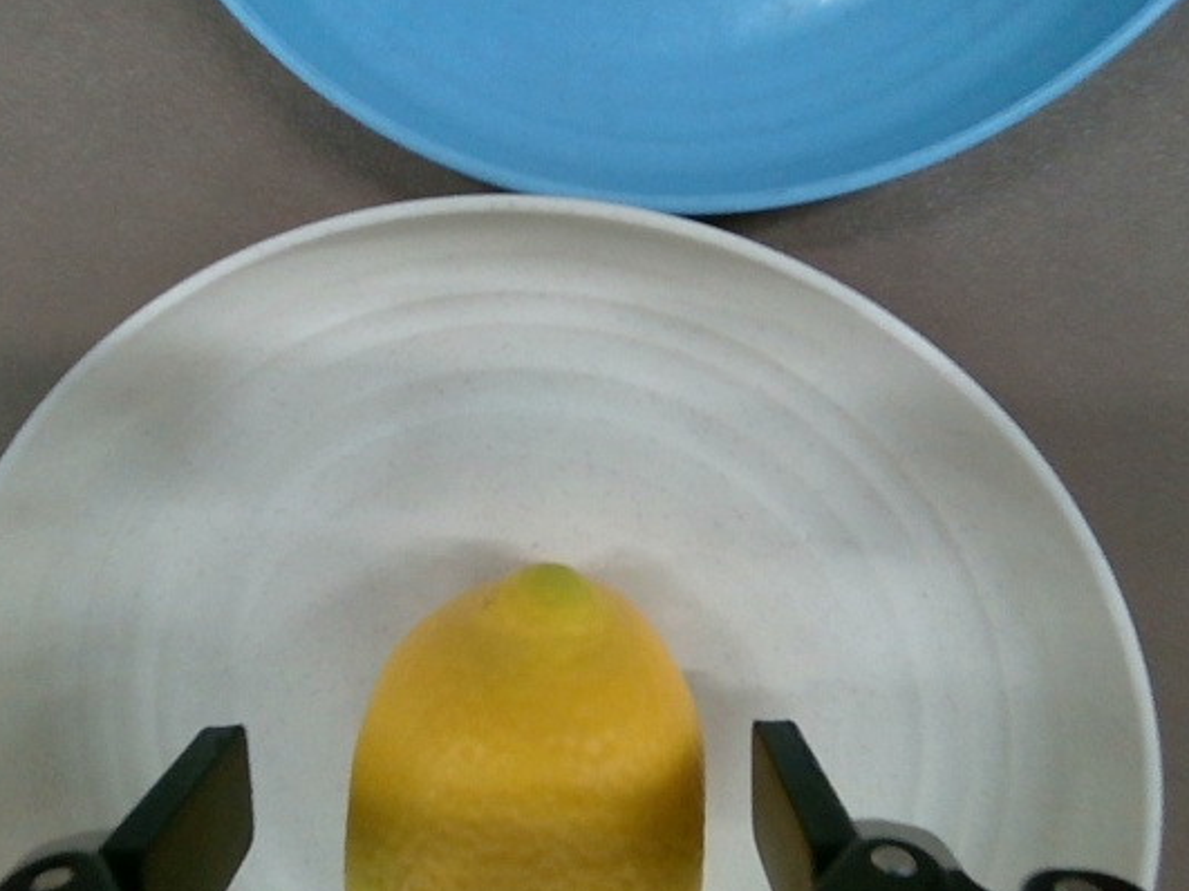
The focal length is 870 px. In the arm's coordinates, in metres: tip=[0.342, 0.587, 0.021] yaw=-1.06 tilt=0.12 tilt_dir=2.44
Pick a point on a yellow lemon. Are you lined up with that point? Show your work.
Yellow lemon: at (525, 768)
Where the gripper would land: (501, 739)
Gap right in the picture ≈ 0.009 m
Gap up in the picture ≈ 0.011 m (measured parallel to the ground, though from here the point appears below the landing spot)
Picture right, in the arm's axes = (cos(yaw), sin(yaw)) = (cos(-1.06), sin(-1.06)) = (0.489, -0.872)
Picture up, in the arm's axes = (-sin(yaw), cos(yaw)) = (0.872, 0.489)
Move = gap right · picture right + gap up · picture up = 0.009 · (0.489, -0.872) + 0.011 · (0.872, 0.489) = (0.014, -0.002) m
Goal = tip + move = (0.342, 0.587) + (0.014, -0.002) = (0.356, 0.585) m
Distance to move = √(0.014² + (-0.002)²) = 0.014 m
Lined up (within 0.02 m)? 0.014 < 0.02, so yes
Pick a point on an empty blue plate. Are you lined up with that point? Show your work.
Empty blue plate: at (735, 16)
Where the gripper would land: (501, 739)
Gap right in the picture ≈ 0.042 m
Gap up in the picture ≈ 0.131 m
Picture right, in the arm's axes = (cos(yaw), sin(yaw)) = (cos(-1.06), sin(-1.06)) = (0.489, -0.872)
Picture up, in the arm's axes = (-sin(yaw), cos(yaw)) = (0.872, 0.489)
Move = gap right · picture right + gap up · picture up = 0.042 · (0.489, -0.872) + 0.131 · (0.872, 0.489) = (0.135, 0.027) m
Goal = tip + move = (0.342, 0.587) + (0.135, 0.027) = (0.477, 0.614) m
Distance to move = √(0.135² + 0.027²) = 0.138 m
Lined up (within 0.02 m)? 0.138 ≥ 0.02, so no
